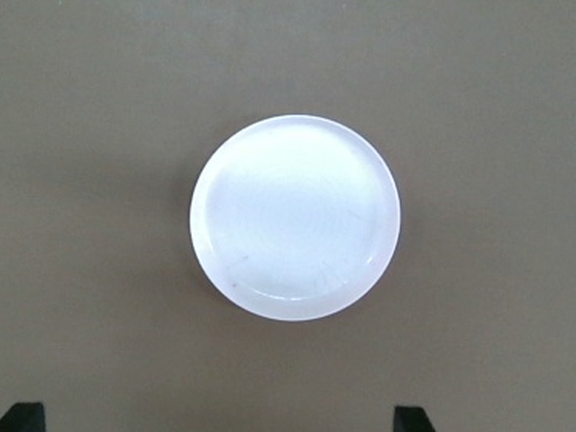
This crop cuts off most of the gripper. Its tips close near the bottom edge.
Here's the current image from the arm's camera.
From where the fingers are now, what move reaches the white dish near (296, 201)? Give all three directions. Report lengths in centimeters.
Go 4.3 cm to the right, 2.0 cm up and 37.3 cm forward.
